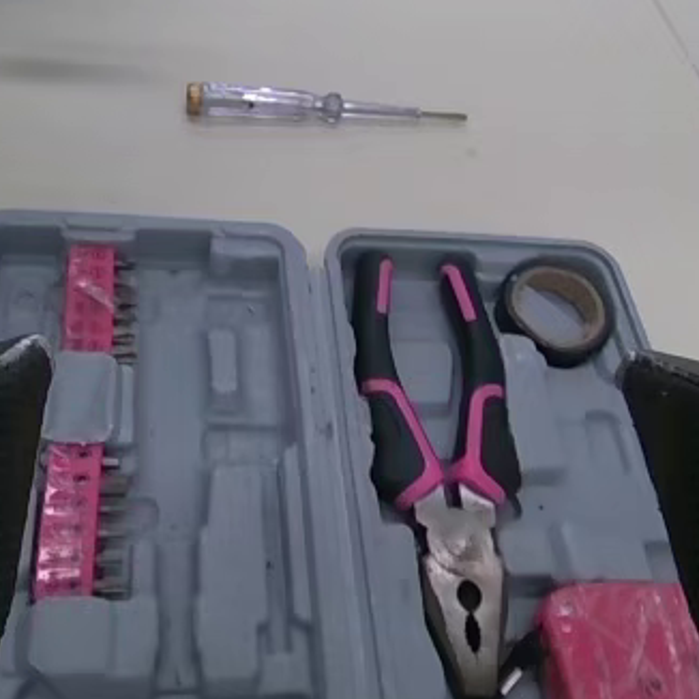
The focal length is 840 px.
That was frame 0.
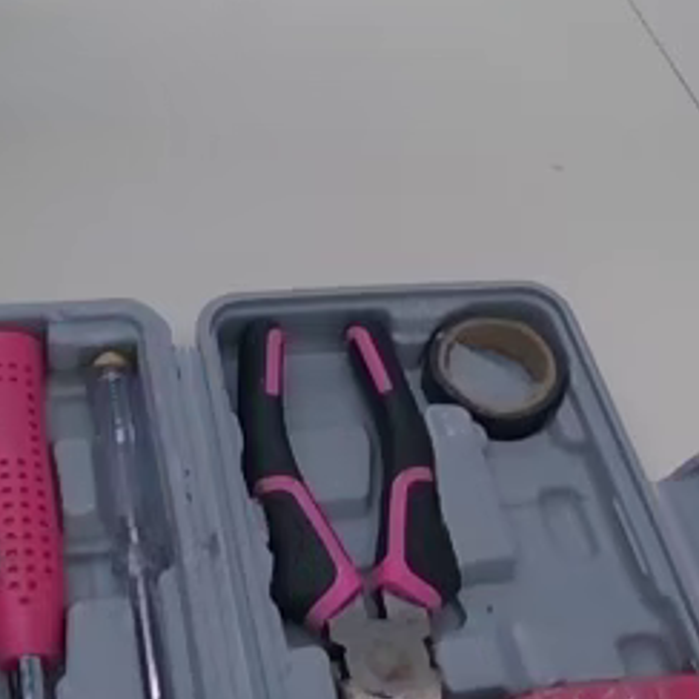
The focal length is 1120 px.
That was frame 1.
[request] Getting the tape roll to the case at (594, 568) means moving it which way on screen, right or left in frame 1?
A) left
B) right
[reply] B) right
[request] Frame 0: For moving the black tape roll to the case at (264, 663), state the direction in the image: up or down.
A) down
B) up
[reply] A) down
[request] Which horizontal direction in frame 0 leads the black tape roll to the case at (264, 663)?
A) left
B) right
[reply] A) left
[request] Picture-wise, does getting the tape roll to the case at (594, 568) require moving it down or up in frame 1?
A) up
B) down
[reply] B) down
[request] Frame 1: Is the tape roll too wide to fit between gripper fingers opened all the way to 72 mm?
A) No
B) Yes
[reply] A) No
